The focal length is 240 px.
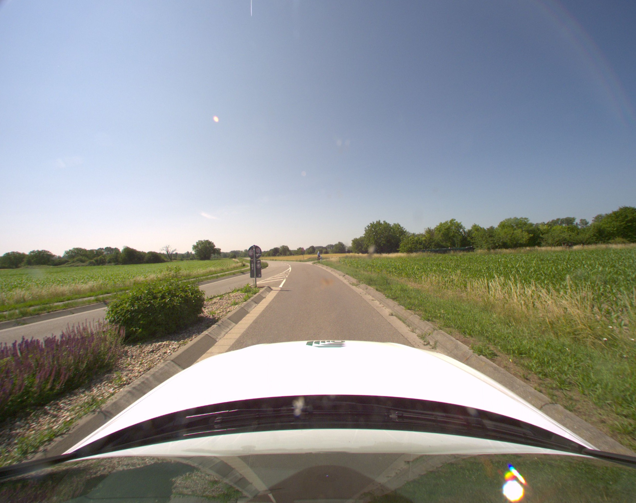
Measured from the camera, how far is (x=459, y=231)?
62912mm

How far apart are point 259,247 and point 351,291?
4.30 meters

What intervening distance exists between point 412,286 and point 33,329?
10931mm

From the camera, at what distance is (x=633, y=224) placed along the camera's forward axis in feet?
177

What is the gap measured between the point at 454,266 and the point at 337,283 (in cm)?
1131

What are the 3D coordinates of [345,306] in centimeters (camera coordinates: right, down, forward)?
(64, 155, 660)

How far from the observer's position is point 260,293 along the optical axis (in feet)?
27.4

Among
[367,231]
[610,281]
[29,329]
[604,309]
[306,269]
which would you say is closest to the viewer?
[29,329]

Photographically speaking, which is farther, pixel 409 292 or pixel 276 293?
pixel 276 293

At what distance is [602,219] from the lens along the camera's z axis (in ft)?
186

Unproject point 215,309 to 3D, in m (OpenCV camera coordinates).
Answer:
(-2.75, 1.51, 6.12)

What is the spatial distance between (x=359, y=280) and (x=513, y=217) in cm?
7074

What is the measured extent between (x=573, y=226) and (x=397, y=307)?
78.3 metres

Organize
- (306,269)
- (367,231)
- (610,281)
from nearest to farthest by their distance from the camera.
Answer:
(610,281) → (306,269) → (367,231)

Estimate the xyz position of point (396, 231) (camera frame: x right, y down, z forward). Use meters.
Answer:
(23.03, -5.54, 73.80)

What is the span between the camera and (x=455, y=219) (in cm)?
6645

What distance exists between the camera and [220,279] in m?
16.0

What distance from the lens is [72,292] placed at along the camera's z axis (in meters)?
11.7

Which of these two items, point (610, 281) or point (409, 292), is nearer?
point (409, 292)

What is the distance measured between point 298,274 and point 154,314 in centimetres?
1231

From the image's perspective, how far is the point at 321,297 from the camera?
806 cm

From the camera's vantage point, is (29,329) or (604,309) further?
(604,309)

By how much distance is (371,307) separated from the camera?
6.53m
